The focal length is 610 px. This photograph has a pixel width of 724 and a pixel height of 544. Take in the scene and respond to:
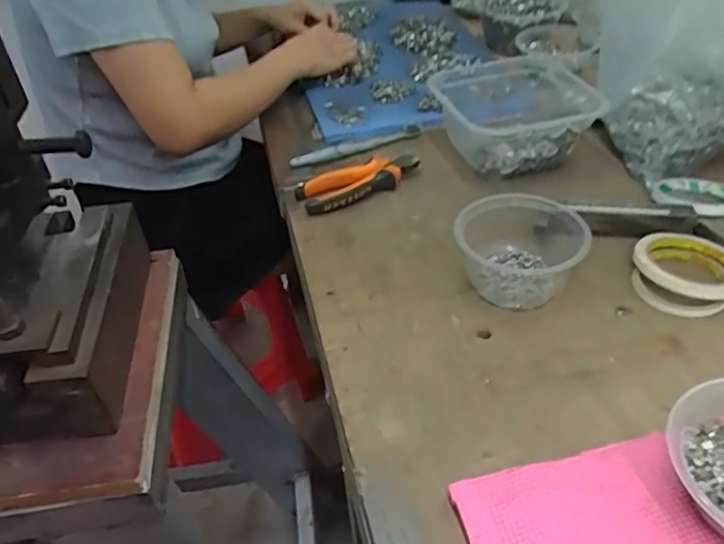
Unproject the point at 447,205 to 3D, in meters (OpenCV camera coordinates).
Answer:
(0.094, -0.073, 0.665)

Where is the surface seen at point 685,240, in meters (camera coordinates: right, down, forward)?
(0.315, -0.031, 0.593)

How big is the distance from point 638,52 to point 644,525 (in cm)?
52.0

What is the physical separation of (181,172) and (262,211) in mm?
140

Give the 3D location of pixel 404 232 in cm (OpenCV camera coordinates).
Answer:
(4.5, -4.2, 64.0)

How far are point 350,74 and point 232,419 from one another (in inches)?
20.97

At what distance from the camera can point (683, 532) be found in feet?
1.25

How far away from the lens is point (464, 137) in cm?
74.4

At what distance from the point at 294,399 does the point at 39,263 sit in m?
0.82

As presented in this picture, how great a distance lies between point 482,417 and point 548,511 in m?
0.09

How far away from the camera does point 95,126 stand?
83.1 centimetres

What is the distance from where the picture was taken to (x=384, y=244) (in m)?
0.63

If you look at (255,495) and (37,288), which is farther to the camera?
(255,495)

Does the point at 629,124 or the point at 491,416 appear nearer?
the point at 491,416

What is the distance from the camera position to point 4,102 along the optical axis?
17.67 inches

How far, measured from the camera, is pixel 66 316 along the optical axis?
19.43 inches

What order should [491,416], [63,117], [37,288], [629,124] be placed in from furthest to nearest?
[63,117]
[629,124]
[37,288]
[491,416]

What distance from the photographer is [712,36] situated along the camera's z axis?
644mm

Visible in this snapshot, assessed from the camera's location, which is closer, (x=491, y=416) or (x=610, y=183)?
(x=491, y=416)

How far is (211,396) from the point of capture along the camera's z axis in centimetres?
81.8

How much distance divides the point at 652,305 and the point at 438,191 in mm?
250

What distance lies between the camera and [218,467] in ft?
3.43

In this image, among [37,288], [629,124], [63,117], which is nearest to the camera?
[37,288]
